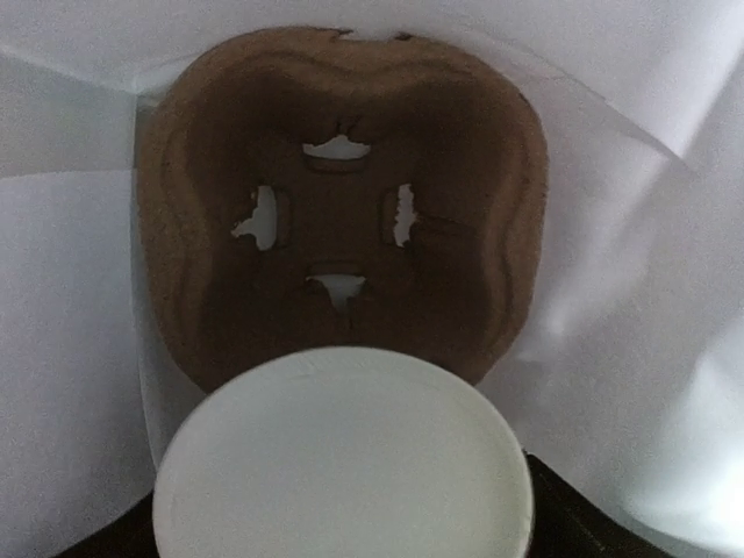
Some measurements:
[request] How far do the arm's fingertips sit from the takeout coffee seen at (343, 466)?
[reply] 36 mm.
